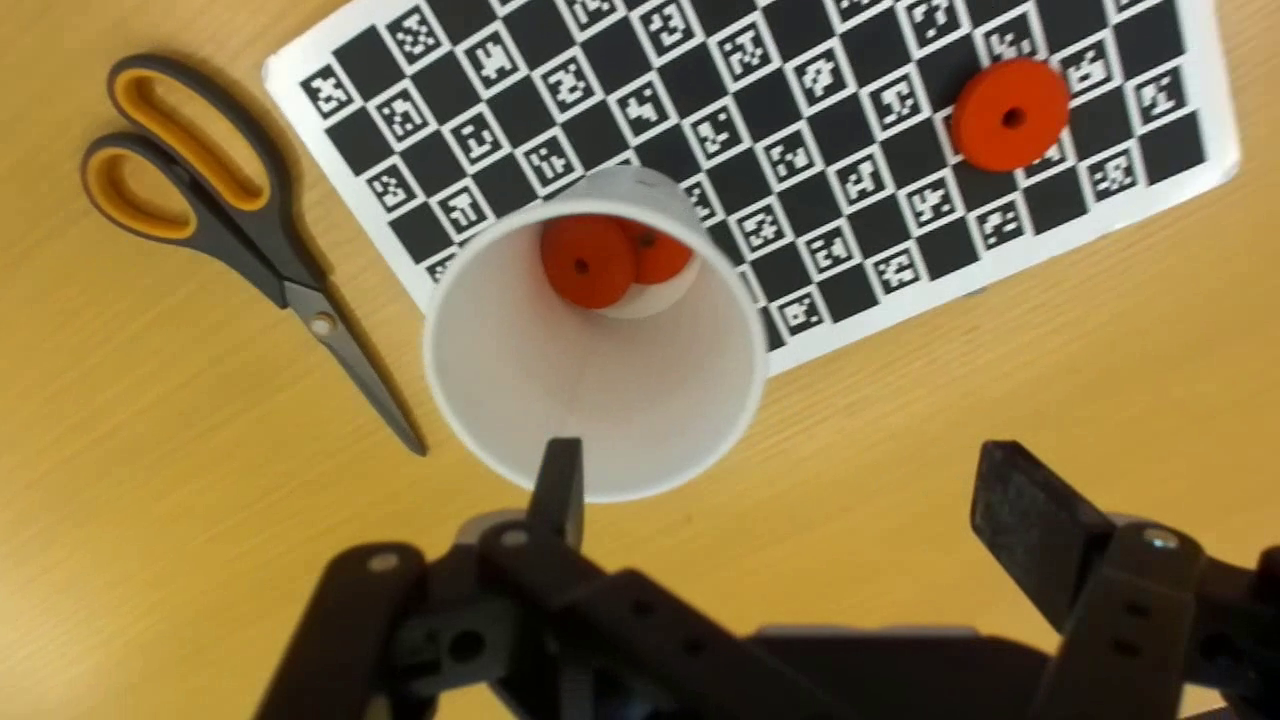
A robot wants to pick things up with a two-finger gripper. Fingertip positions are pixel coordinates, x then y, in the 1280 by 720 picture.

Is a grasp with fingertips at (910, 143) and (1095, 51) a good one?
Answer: Yes

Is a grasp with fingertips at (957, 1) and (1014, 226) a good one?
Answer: Yes

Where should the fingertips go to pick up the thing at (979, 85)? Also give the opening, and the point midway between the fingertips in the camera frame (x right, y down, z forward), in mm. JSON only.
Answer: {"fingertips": [[958, 191], [1056, 26]], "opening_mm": 59, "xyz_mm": [126, -88, 256]}

